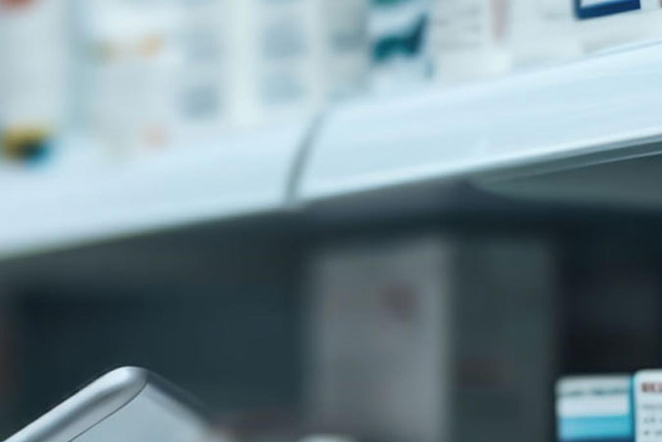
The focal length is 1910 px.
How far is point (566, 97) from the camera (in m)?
0.597
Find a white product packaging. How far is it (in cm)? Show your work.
Position in the image: (432, 338)
Edge pixels: (310, 341), (555, 338)
Size in the image = √((555 - 310)² + (341 - 338)²) = 245 px
True size ≈ 10.0 cm
Distance from the camera = focal length × true size / size in the image = 1910 × 10.0 / 245 = 78.0 cm
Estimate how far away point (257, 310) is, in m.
0.977
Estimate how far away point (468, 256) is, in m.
0.778
